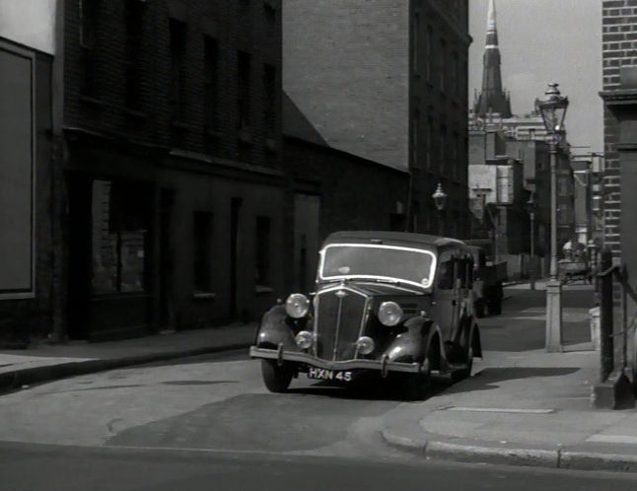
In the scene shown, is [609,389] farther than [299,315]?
No

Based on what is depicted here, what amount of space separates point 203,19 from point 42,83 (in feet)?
27.7

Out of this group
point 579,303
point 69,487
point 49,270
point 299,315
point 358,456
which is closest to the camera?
point 69,487

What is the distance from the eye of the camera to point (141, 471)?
9922 mm

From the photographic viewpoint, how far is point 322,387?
17422 mm

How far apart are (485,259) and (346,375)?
27600 millimetres

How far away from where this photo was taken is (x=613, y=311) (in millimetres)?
16109

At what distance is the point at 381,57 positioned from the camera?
48.4m

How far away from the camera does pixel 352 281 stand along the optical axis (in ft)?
56.5

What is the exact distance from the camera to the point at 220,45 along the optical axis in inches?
1266

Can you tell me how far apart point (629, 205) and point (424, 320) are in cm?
272

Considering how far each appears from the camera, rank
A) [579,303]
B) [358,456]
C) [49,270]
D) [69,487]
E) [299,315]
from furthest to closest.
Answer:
[579,303], [49,270], [299,315], [358,456], [69,487]

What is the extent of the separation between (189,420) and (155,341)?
12.2 m

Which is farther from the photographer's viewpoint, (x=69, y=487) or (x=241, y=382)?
(x=241, y=382)

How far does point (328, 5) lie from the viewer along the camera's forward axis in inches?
1932

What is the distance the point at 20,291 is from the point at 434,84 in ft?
106

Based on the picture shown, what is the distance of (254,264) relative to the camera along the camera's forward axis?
34594 mm

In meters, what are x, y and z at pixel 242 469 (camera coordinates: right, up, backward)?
(-0.56, -1.65, -10.10)

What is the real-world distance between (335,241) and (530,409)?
4.58m

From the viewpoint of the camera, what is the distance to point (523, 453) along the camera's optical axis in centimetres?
1083

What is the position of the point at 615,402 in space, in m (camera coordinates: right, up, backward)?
(3.00, -1.59, -13.82)

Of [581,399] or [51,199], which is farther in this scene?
[51,199]

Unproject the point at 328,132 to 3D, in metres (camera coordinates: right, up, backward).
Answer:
(0.37, 4.00, -48.56)
